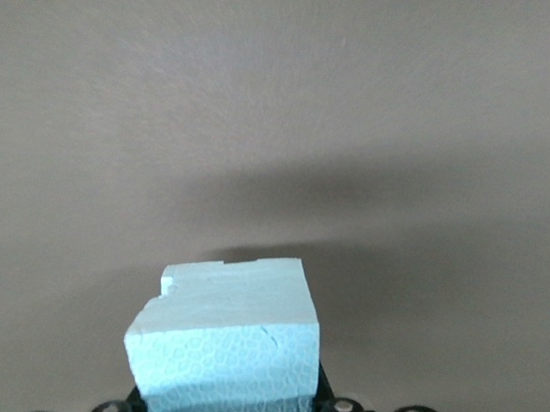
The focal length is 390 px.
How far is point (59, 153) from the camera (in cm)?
21.1
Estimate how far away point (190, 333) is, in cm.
11.4
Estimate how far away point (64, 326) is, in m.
0.239
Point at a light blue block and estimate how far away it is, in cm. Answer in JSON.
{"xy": [223, 349], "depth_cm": 11.6}
